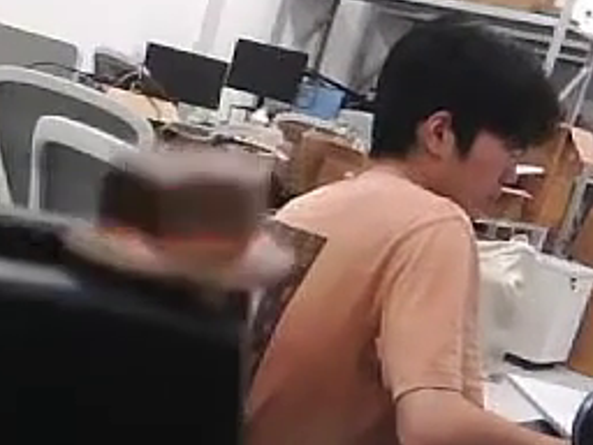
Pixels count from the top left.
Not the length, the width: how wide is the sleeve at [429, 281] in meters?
0.12 m

